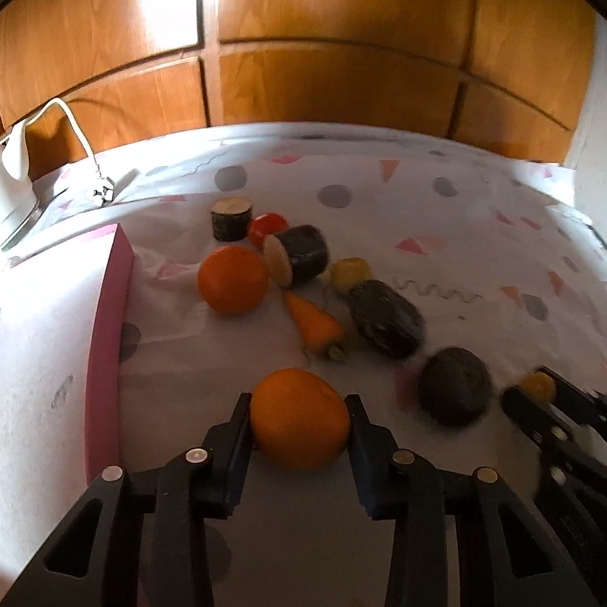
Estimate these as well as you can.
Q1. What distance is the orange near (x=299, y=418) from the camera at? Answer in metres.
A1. Maybe 0.092 m.

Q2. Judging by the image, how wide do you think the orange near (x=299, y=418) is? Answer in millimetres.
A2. Just about 35 mm.

